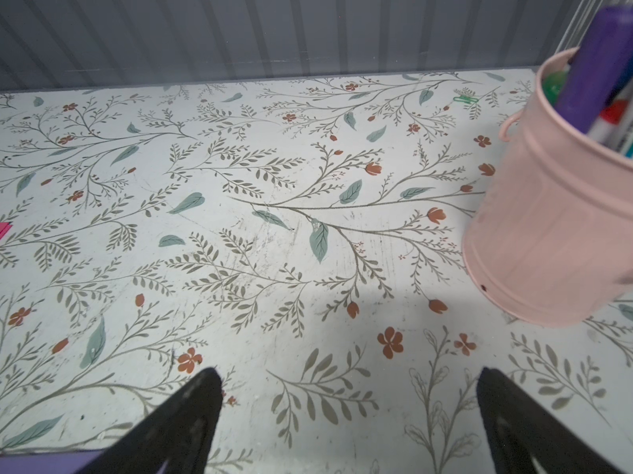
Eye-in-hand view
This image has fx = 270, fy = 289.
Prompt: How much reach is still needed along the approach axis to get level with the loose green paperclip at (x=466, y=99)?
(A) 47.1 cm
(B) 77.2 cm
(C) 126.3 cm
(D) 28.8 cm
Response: (D) 28.8 cm

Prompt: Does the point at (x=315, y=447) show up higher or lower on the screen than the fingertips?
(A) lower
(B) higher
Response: (A) lower

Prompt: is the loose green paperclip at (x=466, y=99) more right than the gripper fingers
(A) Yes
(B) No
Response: (A) Yes

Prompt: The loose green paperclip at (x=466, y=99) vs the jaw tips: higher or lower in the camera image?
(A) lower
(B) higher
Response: (B) higher

